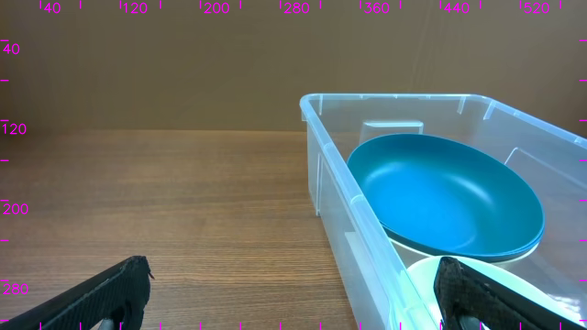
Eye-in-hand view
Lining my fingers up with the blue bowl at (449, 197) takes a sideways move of 19.9 cm right.
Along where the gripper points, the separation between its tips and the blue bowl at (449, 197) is 25.2 cm.
